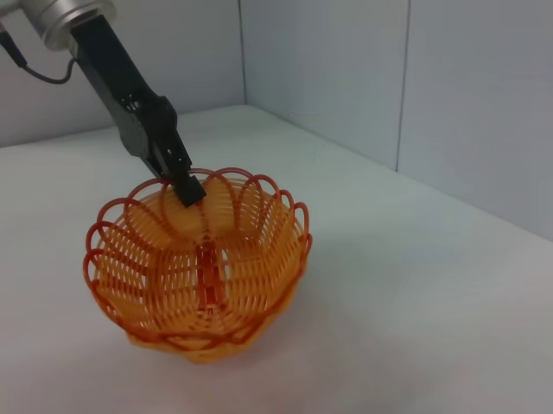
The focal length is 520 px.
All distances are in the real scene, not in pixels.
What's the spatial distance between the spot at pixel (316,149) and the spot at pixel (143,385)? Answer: ~440 millimeters.
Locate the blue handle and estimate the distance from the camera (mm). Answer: Not in the image.
